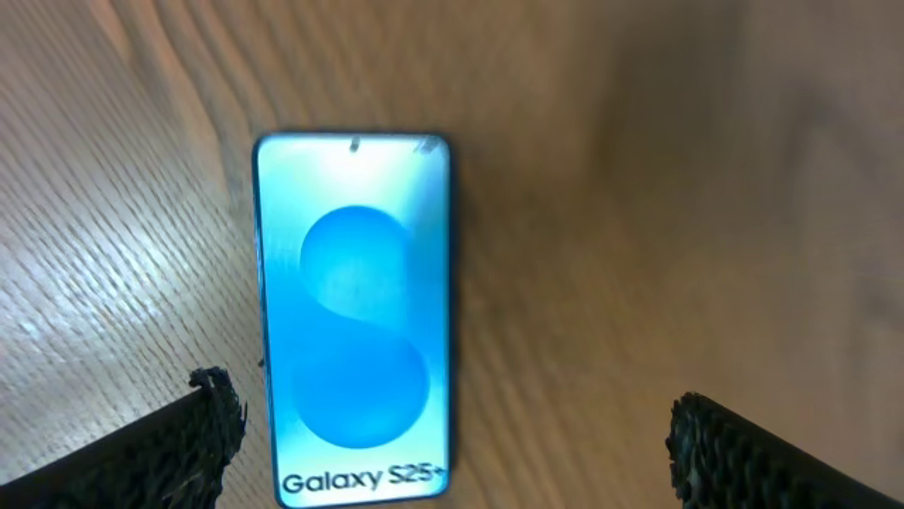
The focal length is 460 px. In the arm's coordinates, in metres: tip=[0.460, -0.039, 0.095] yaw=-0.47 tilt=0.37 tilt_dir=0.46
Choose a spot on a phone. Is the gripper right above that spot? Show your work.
Phone: pixel (353, 188)
Going straight down, the gripper lands at: (400, 303)
Gap right in the image: about -0.017 m
Gap up in the image: about 0.045 m
Image right, in the arm's axes = (cos(yaw), sin(yaw)) = (cos(-0.47), sin(-0.47)) = (0.892, -0.453)
Image up, in the arm's axes = (-sin(yaw), cos(yaw)) = (0.453, 0.892)
Move = gap right * image right + gap up * image up = -0.017 * (0.892, -0.453) + 0.045 * (0.453, 0.892) = (0.005, 0.048) m
Target = tip + move = (0.460, -0.039) + (0.005, 0.048) = (0.465, 0.009) m
Length of the move = sqrt(0.005^2 + 0.048^2) = 0.048 m
Lined up (within 0.02 m)? 0.048 >= 0.02, so no
